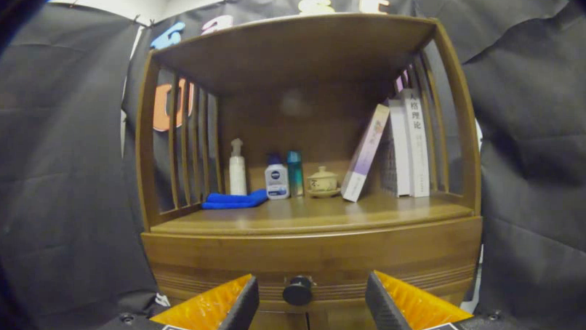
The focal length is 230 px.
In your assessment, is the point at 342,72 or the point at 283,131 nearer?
the point at 342,72

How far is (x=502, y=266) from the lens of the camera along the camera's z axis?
518 mm

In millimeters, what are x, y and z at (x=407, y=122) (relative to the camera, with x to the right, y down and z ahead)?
(245, -111, 459)

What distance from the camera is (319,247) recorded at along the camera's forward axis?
0.290 meters

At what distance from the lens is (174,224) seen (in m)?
0.371

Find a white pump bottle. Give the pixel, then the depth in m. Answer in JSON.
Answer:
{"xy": [237, 169], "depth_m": 0.637}

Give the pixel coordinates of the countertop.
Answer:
(314, 211)

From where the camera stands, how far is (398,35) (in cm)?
35.2

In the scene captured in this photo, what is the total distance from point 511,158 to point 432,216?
0.689 m

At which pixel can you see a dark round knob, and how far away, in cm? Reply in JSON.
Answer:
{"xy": [299, 290], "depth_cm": 25.1}

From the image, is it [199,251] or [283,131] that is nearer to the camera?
[199,251]

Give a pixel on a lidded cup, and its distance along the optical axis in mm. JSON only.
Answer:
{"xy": [323, 183], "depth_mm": 567}

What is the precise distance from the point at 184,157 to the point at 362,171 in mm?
401

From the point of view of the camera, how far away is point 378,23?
321mm

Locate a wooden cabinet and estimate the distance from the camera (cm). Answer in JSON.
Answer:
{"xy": [314, 247], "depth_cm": 29.1}

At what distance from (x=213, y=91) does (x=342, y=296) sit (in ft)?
2.206

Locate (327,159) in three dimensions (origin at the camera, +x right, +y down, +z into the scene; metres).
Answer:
(0.096, -0.018, 0.650)

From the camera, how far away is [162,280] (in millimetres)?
324

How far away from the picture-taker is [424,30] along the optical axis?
0.310 m

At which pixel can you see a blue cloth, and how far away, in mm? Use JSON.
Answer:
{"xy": [235, 198], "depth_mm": 531}

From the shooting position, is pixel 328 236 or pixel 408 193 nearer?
pixel 328 236

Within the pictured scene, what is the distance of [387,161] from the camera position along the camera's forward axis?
0.545 meters

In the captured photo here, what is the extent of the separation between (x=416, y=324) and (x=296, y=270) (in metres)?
0.247
